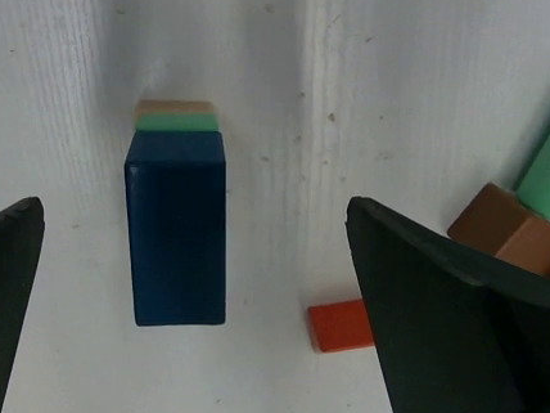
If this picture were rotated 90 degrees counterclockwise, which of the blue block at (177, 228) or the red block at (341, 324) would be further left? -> The blue block
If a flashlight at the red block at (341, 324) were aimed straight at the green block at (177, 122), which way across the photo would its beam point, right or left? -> Left
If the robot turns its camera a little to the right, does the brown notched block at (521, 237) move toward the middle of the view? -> Yes
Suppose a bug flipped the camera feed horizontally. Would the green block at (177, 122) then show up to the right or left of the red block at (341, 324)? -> Right
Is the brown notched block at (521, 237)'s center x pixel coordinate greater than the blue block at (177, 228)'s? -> Yes
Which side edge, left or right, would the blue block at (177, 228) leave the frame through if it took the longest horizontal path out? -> Right
